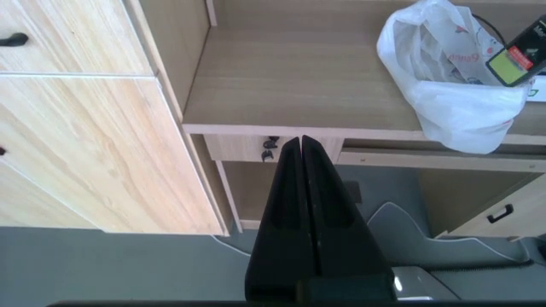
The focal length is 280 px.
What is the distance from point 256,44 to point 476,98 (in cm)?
44.2

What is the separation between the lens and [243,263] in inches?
41.13

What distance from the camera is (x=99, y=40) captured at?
15.21 inches

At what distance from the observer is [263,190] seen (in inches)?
41.74

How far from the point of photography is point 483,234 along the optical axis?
1.006 m

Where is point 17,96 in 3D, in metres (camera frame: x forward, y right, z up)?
(0.484, -0.429, 0.108)

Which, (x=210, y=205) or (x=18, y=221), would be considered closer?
(x=210, y=205)

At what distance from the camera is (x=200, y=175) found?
2.221 feet

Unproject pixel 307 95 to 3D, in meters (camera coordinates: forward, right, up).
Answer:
(0.556, 0.071, 0.125)

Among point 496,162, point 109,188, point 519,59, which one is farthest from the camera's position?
point 109,188

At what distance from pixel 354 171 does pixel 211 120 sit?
85.2 centimetres

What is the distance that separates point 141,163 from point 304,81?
0.399m

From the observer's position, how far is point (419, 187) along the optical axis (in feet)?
3.879

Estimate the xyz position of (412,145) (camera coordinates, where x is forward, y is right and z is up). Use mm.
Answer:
(596, 296, 31)

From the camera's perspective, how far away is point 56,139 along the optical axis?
0.578 m

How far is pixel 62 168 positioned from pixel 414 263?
1130 mm

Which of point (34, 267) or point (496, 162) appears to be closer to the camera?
point (496, 162)

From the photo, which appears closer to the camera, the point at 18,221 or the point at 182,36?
the point at 182,36

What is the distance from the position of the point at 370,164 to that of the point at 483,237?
0.807m

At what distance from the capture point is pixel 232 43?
0.650 meters

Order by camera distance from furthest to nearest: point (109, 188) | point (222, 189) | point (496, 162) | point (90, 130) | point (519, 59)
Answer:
point (222, 189)
point (109, 188)
point (496, 162)
point (90, 130)
point (519, 59)

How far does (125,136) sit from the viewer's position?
0.555 metres

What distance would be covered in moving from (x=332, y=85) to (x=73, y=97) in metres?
0.467
